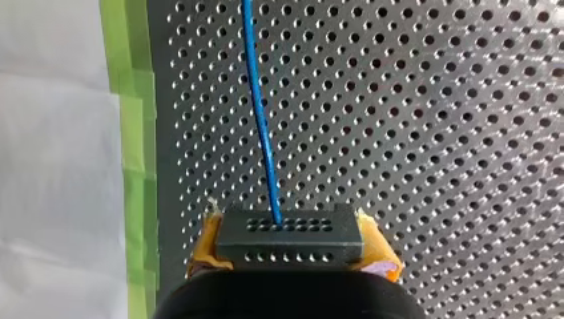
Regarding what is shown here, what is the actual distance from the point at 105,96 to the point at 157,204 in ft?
0.415

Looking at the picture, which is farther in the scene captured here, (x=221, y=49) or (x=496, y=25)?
(x=221, y=49)

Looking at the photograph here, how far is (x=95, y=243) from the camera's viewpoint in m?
0.498

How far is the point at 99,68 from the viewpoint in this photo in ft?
1.341

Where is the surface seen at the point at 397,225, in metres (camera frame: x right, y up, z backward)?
(0.111, -0.053, -0.392)

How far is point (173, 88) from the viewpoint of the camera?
1.301 feet

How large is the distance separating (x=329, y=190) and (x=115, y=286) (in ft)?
1.015

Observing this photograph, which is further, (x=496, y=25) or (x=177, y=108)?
(x=177, y=108)

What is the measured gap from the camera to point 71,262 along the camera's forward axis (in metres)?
0.523

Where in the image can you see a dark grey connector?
(289,235)

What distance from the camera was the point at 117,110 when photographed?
0.420 meters

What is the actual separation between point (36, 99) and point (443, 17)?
0.420 metres

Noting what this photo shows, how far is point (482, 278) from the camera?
390 mm

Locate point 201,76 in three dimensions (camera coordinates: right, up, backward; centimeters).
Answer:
(-8.0, 9.1, -38.8)

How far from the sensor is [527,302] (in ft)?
1.275

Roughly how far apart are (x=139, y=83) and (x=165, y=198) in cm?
12.6

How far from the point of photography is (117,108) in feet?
1.375

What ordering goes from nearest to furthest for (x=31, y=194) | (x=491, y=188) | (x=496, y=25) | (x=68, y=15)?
(x=496, y=25), (x=491, y=188), (x=68, y=15), (x=31, y=194)
